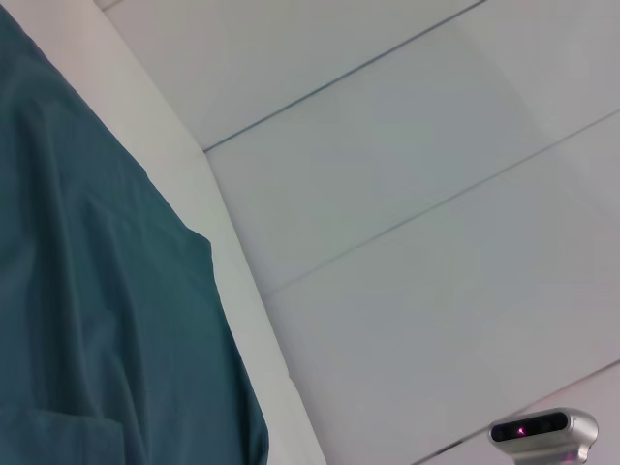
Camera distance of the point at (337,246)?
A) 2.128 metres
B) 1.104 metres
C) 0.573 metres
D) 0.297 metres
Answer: B
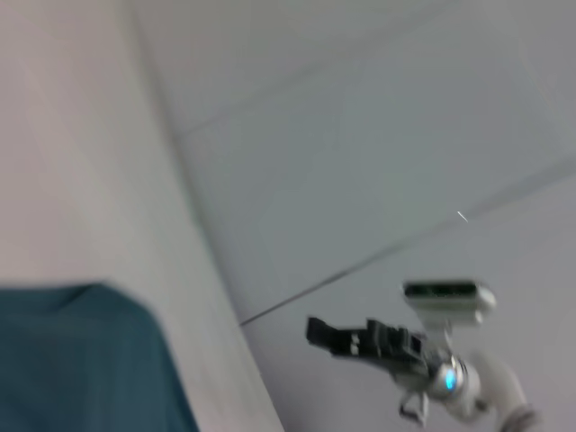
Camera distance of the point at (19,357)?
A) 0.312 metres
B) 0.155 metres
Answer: A
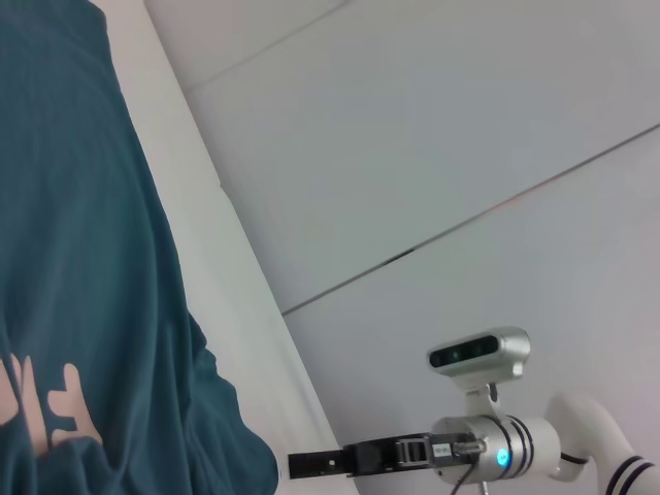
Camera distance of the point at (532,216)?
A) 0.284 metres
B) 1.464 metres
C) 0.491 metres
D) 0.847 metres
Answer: D
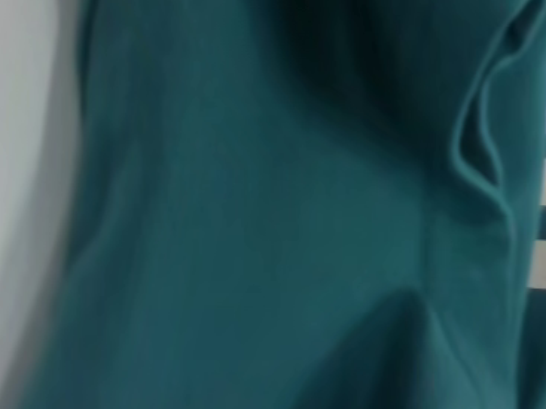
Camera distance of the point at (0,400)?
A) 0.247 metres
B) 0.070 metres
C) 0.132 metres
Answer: C
